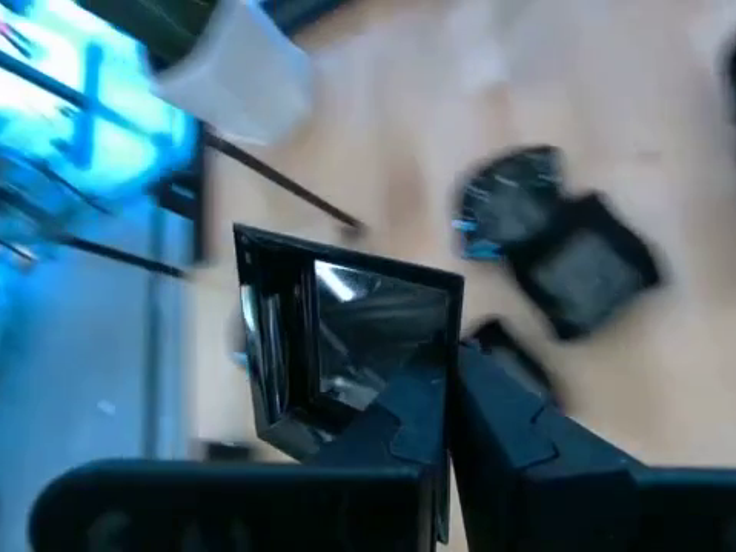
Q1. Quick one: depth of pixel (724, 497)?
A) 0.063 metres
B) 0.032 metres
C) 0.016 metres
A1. B)

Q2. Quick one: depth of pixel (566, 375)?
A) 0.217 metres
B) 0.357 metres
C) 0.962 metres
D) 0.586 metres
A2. B)

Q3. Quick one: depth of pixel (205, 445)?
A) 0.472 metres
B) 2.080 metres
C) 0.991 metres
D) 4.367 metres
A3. A)

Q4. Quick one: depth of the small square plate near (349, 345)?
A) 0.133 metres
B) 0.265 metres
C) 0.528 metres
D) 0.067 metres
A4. A)

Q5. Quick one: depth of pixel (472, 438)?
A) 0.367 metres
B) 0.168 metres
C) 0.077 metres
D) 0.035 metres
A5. C)

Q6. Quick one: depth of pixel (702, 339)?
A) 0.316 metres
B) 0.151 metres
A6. A)

